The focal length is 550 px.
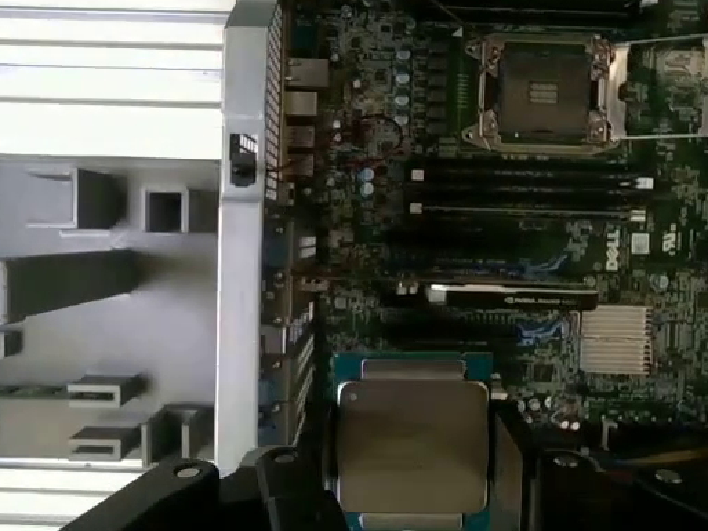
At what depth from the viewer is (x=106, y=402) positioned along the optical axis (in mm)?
362

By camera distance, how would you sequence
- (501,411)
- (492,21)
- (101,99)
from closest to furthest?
1. (501,411)
2. (492,21)
3. (101,99)

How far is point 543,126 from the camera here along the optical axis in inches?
13.67

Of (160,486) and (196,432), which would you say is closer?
(160,486)

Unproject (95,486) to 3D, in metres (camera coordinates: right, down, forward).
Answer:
(-0.186, 0.159, 0.399)

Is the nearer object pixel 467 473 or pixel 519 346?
pixel 467 473

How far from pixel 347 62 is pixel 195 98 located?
0.109 meters

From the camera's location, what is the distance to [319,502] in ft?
0.317

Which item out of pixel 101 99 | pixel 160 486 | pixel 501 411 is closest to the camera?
pixel 160 486

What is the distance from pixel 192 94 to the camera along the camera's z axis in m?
0.375

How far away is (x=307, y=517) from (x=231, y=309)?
0.413ft

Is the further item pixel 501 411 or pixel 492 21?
pixel 492 21

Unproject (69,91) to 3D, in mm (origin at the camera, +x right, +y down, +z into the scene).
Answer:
(-197, -121, 379)

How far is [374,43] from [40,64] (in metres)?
0.233

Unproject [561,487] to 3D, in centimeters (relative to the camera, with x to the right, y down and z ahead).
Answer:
(4.0, 4.3, 10.6)

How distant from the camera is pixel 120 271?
366 mm

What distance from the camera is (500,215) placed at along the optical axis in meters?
0.352

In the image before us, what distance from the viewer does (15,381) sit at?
15.21 inches

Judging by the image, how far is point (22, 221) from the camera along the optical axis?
0.379 metres

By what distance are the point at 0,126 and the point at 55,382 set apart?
0.602 feet

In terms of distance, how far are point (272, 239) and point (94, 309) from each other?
20.3cm

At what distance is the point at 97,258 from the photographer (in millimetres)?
338
